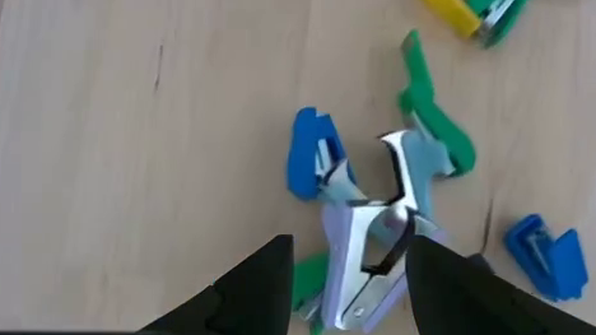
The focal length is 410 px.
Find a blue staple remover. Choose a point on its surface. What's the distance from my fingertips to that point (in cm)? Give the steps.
Where the fingertips would meet: at (348, 253), depth ≈ 11.0 cm
Blue staple remover: at (549, 259), depth ≈ 18.0 cm
Forward = object depth - fingertip depth = 18.0 - 11.0 = 7.0 cm
Right of the fingertips ≈ 9.5 cm
Down from the fingertips ≈ 1.5 cm
Straight-line distance = √(forward² + right² + down²) = √(7.0² + 9.5² + 1.5²) = 11.9 cm
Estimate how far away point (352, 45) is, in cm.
19.4
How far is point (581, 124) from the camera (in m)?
0.20
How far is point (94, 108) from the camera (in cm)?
18.0
